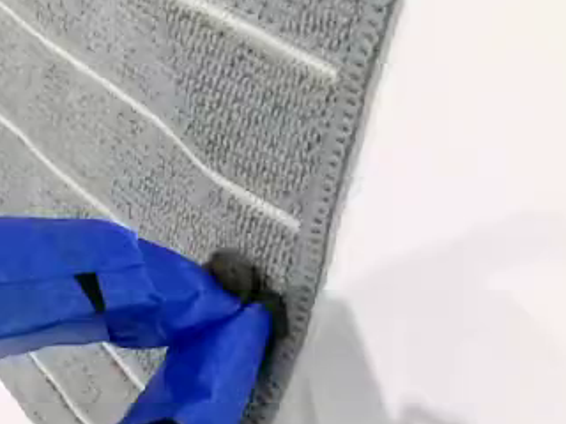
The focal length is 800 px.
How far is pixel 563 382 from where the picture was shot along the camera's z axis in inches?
4.12

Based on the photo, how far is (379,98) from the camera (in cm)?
11.8

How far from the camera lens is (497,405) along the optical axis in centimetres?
11.3

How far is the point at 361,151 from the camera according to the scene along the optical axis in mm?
122

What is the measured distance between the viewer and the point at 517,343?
109mm

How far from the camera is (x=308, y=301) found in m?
0.14
